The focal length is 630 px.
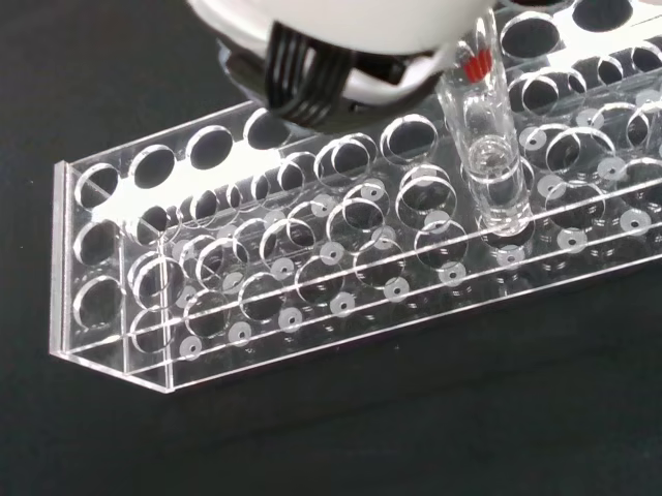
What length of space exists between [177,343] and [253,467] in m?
0.064

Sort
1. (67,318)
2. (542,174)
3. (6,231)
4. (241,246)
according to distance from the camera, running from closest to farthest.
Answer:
1. (67,318)
2. (542,174)
3. (241,246)
4. (6,231)

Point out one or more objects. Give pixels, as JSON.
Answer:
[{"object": "test tube", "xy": [485, 154]}]

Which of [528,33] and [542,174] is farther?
[528,33]

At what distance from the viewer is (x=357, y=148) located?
0.954ft

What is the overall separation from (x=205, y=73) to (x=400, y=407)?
21.1cm

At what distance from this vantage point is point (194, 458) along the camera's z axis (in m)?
0.268

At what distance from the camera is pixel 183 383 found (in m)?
0.280

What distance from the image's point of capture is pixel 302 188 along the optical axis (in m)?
0.286

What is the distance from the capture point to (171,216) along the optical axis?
30.7 cm

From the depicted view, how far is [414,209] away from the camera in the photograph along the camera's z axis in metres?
0.258

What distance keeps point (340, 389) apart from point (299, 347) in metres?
0.026

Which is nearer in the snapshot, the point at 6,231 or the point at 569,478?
the point at 569,478

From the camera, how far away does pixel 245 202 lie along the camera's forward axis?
0.301 m

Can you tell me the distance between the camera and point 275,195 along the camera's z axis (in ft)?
0.951

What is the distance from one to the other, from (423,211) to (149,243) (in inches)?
4.86

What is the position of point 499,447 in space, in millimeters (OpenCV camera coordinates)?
(61, 74, 236)

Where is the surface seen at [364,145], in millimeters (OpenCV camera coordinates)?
(14, -47, 286)
